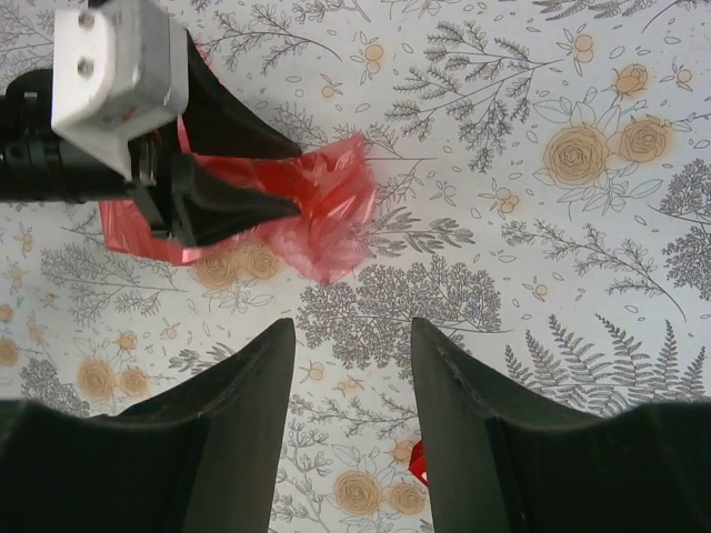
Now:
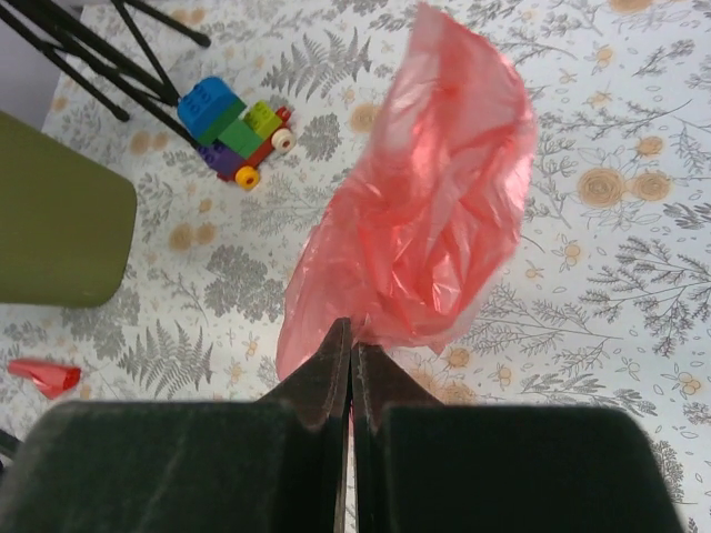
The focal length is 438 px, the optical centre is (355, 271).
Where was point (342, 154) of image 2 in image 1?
out of view
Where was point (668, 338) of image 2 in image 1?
[485, 149]
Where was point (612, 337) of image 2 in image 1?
[425, 158]
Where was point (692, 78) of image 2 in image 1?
out of view
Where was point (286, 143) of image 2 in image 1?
out of view
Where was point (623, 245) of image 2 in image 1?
[433, 36]
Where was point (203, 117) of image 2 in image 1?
out of view
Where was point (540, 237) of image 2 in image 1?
[335, 39]
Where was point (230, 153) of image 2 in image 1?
out of view
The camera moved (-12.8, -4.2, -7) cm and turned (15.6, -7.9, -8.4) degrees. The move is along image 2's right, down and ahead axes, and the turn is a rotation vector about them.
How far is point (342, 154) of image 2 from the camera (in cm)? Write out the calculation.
In image 1: out of view, so can't triangulate
Estimated depth ≈ 51.4 cm
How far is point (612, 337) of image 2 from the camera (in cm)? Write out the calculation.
In image 1: (425, 158)
Lens distortion: small
Without the rotation = (425, 158) rotated by (-15.6, 7.9, 8.4) degrees = (493, 294)
Shift in x = 493 - 612 = -119 px
Pixels from centre = 493 - 355 = 138 px
Depth = (focal length × move right - pixels from centre × move ahead) / shift = (438 × (-12.8) - 138 × (-7)) / (-119) = (-5606.4 - (-966)) / (-119) = -4640.4 / (-119) = 39.0 cm
